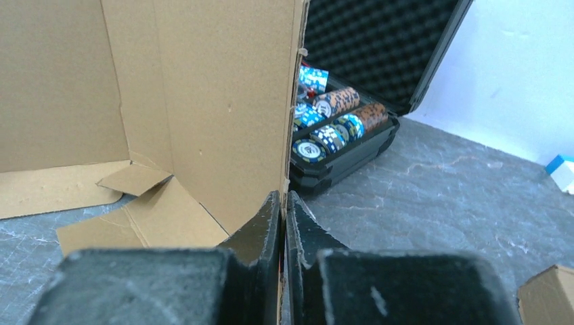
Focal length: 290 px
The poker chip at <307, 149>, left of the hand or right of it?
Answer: Right
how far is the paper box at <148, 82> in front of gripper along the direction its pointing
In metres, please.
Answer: 0.150 m
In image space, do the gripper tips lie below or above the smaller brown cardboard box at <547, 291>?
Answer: Above
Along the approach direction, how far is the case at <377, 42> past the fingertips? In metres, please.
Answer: 0.334 m
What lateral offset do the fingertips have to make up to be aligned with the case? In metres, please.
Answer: Right by 0.139 m
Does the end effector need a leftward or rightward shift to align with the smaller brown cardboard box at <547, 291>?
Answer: Right
